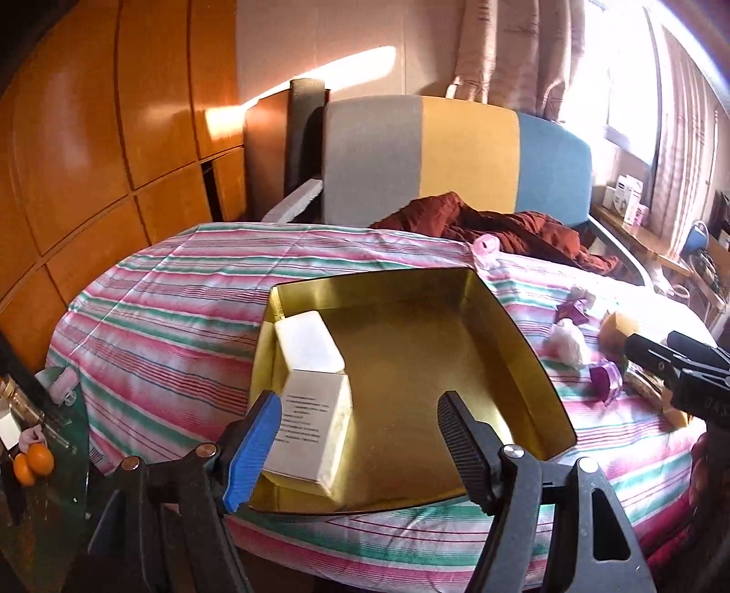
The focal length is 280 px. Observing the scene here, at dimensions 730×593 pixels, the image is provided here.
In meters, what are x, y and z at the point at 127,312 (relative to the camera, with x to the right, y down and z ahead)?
(-0.448, -0.013, 0.407)

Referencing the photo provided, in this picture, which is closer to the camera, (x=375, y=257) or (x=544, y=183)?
(x=375, y=257)

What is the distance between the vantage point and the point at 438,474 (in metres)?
0.217

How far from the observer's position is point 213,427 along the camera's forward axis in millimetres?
252

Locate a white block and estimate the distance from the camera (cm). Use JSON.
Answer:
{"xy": [310, 340], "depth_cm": 32.2}

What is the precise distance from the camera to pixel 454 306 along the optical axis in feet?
1.273

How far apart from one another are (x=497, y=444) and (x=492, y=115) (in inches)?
45.51

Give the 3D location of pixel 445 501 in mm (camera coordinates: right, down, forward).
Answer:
(61, 128, 159)

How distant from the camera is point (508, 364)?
0.294 metres

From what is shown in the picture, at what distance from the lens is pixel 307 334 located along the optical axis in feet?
1.079

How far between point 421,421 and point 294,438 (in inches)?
5.10

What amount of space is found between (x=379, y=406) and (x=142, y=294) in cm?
51.4

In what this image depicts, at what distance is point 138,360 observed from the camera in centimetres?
32.0

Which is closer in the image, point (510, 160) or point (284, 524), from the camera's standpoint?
point (284, 524)

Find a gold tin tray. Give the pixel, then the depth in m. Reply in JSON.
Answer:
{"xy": [410, 346], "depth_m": 0.335}

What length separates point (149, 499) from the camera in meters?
0.054

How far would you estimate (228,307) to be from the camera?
1.325 feet

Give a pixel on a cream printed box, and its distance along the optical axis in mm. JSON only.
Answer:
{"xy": [315, 419], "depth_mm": 204}

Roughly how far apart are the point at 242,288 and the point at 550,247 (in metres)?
0.685

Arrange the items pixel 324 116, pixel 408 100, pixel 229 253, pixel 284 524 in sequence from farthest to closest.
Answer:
pixel 324 116
pixel 408 100
pixel 229 253
pixel 284 524
